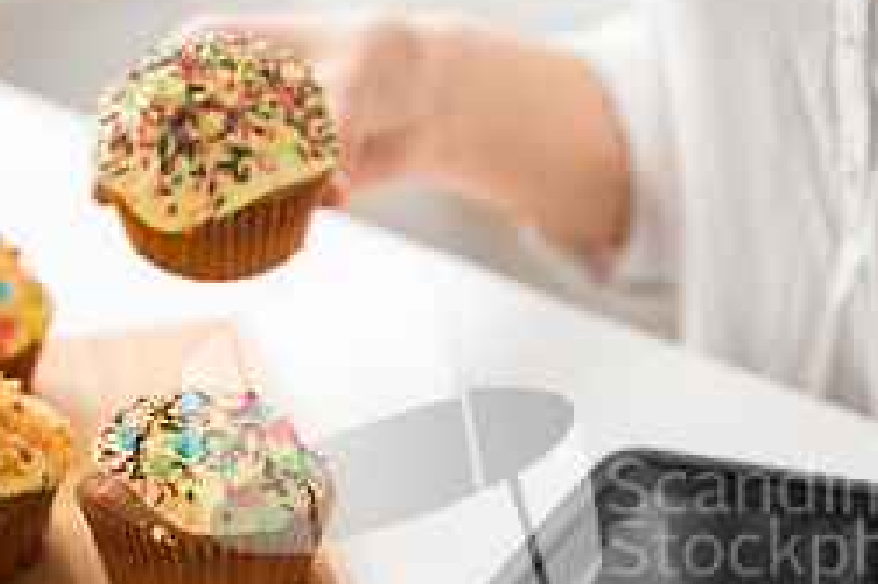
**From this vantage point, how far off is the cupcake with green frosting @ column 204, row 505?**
775 millimeters

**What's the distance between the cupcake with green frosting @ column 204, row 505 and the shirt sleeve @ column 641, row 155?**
445 millimeters

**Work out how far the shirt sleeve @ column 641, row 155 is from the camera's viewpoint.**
1175 millimeters

